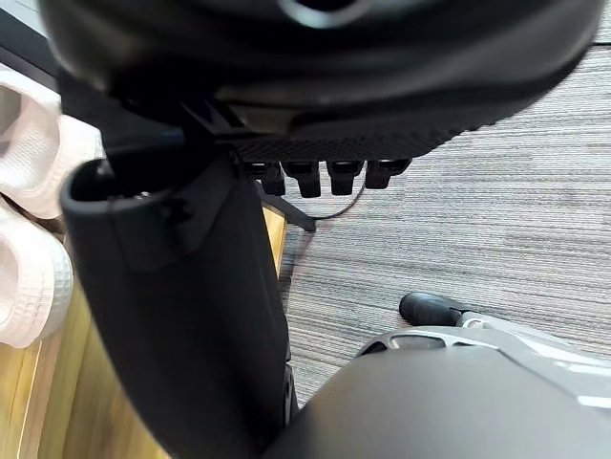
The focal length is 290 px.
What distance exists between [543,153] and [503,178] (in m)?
0.076

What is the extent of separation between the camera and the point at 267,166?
3.16 inches

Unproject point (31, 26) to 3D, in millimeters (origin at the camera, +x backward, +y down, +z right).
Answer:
(-175, -133, -178)

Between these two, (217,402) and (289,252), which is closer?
(217,402)

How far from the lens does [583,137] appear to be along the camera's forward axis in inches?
19.08

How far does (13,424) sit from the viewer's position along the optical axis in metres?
0.208

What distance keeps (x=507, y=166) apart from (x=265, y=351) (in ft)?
1.962

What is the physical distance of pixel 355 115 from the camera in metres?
0.049

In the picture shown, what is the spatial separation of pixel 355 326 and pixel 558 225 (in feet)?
1.276

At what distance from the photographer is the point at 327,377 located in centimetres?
56.1

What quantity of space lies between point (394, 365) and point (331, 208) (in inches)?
20.74

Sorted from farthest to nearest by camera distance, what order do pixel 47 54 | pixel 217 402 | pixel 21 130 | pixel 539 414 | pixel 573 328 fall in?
pixel 573 328 > pixel 21 130 > pixel 47 54 > pixel 539 414 > pixel 217 402

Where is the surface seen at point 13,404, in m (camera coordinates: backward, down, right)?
(-0.212, 0.130, -0.228)

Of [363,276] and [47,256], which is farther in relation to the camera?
[363,276]

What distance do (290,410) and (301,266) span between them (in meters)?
0.539

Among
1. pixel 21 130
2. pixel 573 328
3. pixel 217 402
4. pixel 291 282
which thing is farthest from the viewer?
pixel 291 282

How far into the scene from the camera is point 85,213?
4.1cm

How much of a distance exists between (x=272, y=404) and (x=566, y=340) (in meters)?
0.567

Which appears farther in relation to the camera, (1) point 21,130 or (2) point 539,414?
(1) point 21,130

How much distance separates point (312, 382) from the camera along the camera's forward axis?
22.44 inches

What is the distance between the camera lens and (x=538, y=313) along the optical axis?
463mm

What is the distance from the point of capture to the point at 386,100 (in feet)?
0.153

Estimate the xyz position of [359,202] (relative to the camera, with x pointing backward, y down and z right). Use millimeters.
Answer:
(-605, -67, 103)
